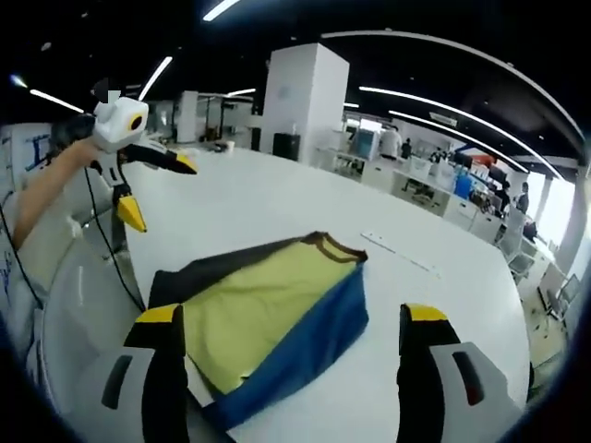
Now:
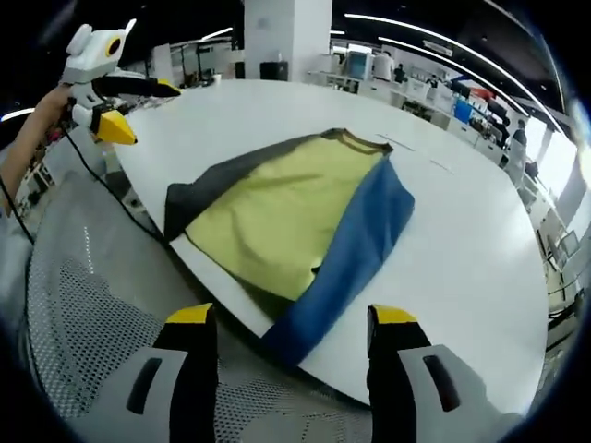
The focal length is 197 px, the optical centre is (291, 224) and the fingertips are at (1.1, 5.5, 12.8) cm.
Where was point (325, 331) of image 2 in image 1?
[245, 419]
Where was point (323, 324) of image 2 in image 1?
[244, 415]
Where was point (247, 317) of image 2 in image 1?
[197, 390]
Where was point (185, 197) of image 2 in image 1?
[168, 285]
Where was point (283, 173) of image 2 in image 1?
[253, 281]
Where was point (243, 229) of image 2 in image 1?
[206, 330]
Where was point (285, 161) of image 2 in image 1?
[258, 269]
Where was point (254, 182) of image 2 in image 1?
[225, 287]
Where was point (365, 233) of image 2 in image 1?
[307, 347]
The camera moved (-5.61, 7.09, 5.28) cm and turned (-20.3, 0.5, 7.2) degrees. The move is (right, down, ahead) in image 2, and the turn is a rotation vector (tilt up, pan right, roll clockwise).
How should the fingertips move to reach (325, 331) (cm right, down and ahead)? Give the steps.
In image 1: (245, 419)
Lens distortion: too large to triangulate
Depth ≈ 14.4 cm
Right of the camera ≈ 2.8 cm
Down from the camera ≈ 8.9 cm
Offset = (right, down, depth) − fingertips = (2.8, 8.9, 14.4) − (1.1, 5.5, 12.8) = (1.7, 3.4, 1.6) cm
Between the fingers? no
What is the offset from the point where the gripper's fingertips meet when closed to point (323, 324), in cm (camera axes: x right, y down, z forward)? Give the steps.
In image 1: (244, 415)
Lens distortion: too large to triangulate
Depth ≈ 14.4 cm
Right of the camera ≈ 2.6 cm
Down from the camera ≈ 8.1 cm
Offset = (right, down, depth) − fingertips = (2.6, 8.1, 14.4) − (1.1, 5.5, 12.8) = (1.5, 2.6, 1.6) cm
Between the fingers? no
